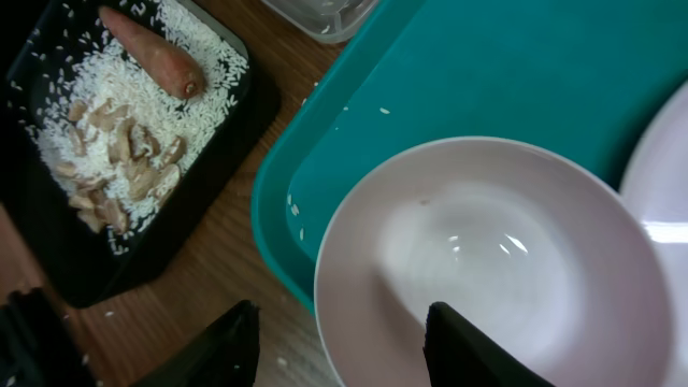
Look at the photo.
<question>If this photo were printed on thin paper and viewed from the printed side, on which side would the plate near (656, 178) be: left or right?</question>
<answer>right</answer>
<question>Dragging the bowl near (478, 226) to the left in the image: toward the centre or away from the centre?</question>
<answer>toward the centre</answer>
